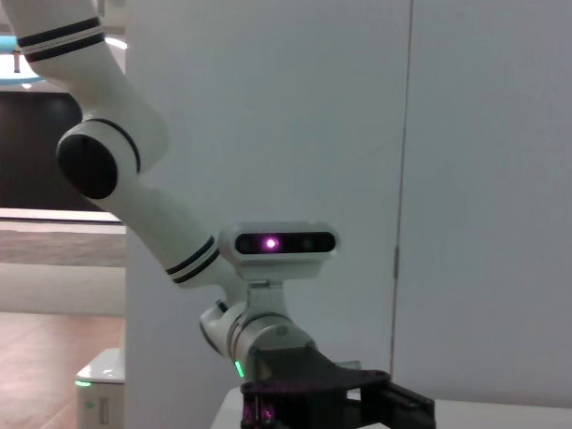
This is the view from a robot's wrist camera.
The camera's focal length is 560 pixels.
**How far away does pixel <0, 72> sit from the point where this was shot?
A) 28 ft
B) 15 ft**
B)

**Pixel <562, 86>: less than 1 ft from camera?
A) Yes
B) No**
B)

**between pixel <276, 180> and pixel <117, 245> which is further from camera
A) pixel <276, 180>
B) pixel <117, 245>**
B)

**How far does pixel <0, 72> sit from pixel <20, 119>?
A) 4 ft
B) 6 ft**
A)

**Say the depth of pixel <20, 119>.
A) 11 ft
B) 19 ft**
B)

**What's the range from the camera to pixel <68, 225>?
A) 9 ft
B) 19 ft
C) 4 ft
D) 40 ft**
B)

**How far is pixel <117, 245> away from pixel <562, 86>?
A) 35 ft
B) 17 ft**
B)

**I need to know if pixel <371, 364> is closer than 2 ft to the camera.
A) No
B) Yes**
A)

